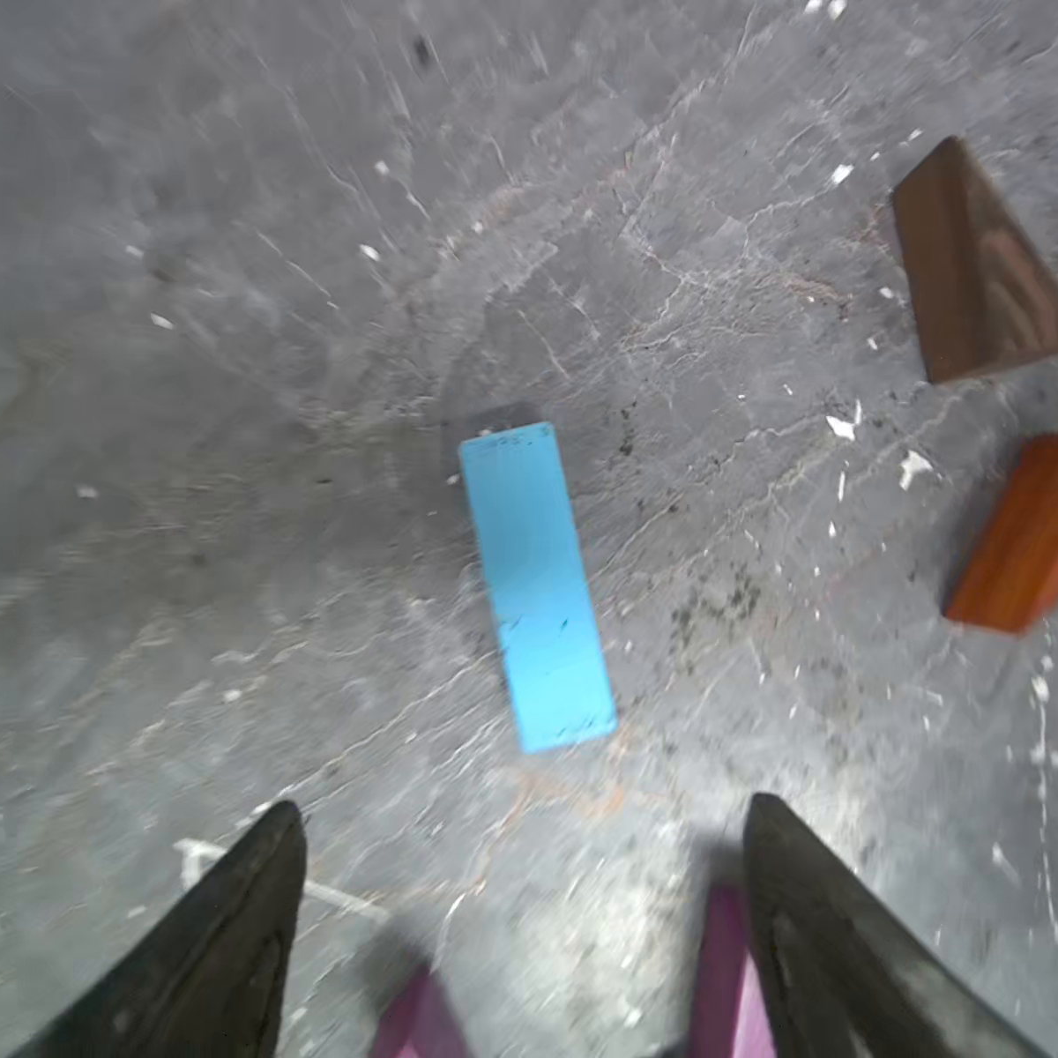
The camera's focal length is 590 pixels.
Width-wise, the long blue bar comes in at 2.9 cm.
